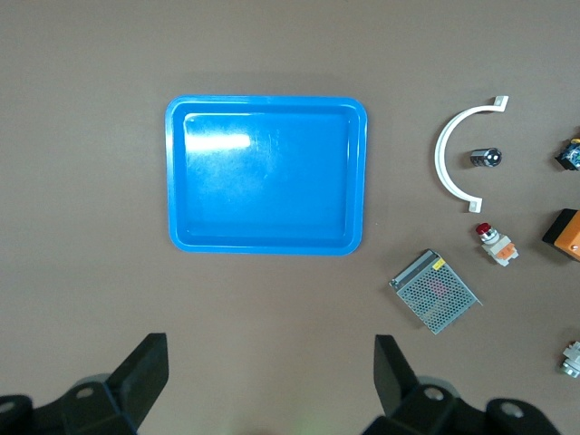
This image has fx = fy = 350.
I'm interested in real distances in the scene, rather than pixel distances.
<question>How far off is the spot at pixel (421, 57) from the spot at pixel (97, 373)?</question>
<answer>0.839 metres.</answer>
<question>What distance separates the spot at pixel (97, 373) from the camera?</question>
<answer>0.685 metres.</answer>
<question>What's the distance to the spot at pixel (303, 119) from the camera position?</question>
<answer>0.604 metres.</answer>
